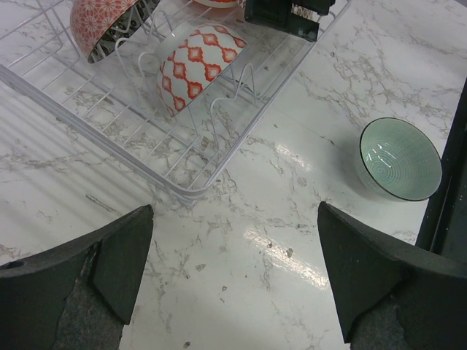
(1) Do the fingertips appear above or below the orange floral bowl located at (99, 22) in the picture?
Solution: below
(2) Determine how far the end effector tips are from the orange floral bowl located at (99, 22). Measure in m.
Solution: about 0.247 m
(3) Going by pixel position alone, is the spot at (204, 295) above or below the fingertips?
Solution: below
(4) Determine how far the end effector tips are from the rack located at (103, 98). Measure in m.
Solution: about 0.297 m
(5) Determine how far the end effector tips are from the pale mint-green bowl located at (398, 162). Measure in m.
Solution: about 0.326 m
